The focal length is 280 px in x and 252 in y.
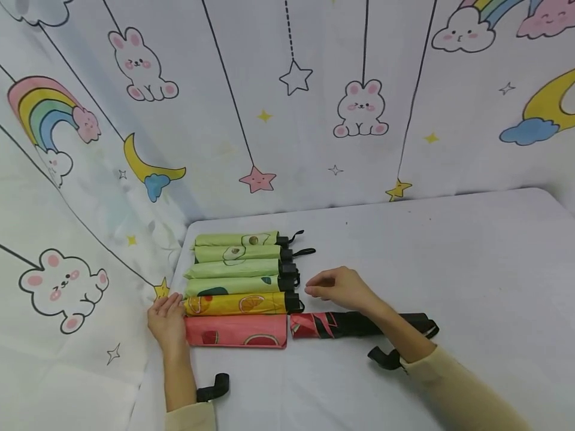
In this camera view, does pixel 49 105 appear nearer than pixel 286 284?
Yes

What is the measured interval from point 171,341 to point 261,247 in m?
0.304

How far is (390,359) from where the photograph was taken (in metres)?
0.486

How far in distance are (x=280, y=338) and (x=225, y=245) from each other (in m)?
0.299

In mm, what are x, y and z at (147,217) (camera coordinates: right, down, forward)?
(-348, 5, 675)

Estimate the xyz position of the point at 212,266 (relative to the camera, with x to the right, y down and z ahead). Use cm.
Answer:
(-18.9, 14.1, 69.7)

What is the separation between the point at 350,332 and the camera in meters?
0.574

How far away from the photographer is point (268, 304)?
0.615 m

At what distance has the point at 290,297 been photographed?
2.084ft

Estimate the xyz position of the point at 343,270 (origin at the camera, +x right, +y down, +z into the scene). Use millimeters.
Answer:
(105, 115, 539)

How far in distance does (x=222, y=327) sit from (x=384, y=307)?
1.107ft

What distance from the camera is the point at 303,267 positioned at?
2.343ft

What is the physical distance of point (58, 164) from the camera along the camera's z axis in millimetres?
428

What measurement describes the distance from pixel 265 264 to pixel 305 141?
340 millimetres

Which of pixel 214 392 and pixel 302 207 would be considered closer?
pixel 214 392

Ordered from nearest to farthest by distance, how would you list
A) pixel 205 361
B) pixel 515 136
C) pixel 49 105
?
pixel 49 105 < pixel 205 361 < pixel 515 136

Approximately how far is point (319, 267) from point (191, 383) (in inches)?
15.15

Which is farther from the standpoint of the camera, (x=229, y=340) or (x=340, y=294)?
(x=229, y=340)

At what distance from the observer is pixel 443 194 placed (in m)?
0.823

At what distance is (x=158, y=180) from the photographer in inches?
29.39

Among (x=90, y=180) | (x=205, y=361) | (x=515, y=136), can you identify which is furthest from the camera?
(x=515, y=136)

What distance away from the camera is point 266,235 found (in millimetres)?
752

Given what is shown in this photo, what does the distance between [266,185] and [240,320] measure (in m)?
0.393
